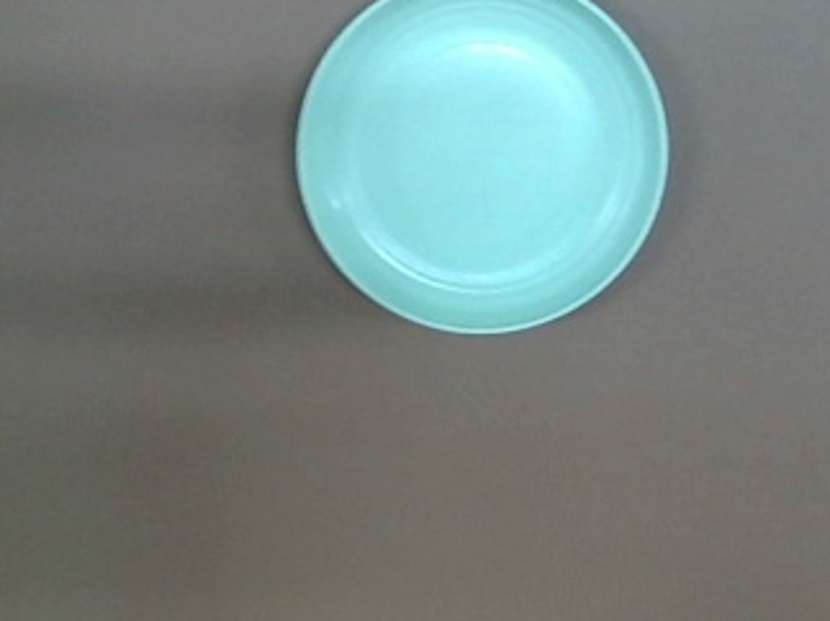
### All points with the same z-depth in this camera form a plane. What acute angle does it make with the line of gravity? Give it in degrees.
71

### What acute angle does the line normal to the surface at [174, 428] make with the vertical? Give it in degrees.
0

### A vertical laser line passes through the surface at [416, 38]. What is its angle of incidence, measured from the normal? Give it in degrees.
3

